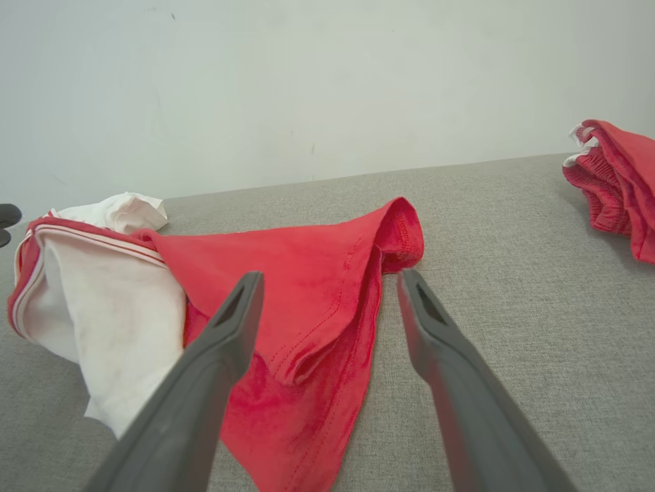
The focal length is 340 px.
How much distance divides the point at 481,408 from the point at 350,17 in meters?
0.60

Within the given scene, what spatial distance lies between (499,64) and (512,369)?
1.747 ft

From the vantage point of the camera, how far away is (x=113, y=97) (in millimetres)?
639

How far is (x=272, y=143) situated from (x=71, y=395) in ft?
1.71

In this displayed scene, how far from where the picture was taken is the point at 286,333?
17.7 centimetres

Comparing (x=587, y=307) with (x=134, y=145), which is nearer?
(x=587, y=307)

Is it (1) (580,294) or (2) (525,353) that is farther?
(1) (580,294)

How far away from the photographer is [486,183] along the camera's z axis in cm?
35.8

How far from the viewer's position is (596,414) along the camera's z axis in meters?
0.14

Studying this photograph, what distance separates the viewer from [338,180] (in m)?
0.44

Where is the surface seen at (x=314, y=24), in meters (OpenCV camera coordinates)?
(-0.019, -0.347, 0.539)

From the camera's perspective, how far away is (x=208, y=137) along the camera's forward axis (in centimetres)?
65.2

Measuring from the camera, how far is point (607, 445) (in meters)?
0.13

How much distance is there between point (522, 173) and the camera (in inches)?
14.53

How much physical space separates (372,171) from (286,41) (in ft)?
0.83

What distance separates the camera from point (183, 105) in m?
0.63

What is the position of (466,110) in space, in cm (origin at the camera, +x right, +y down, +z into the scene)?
(23.7, -23.1, 56.6)

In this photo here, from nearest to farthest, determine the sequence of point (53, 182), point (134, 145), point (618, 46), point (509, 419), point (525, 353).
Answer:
1. point (509, 419)
2. point (525, 353)
3. point (618, 46)
4. point (134, 145)
5. point (53, 182)

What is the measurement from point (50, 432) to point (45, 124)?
721 millimetres

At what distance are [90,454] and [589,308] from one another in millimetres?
311

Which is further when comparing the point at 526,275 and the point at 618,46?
the point at 618,46

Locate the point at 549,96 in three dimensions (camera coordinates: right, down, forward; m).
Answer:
(0.366, -0.248, 0.536)

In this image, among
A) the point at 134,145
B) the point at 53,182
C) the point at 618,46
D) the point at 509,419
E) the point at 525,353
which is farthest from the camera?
the point at 53,182
